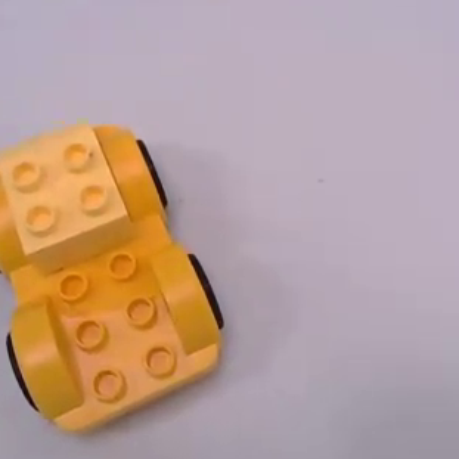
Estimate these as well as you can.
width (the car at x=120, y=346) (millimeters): 52
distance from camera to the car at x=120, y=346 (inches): 6.7
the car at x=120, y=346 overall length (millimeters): 88
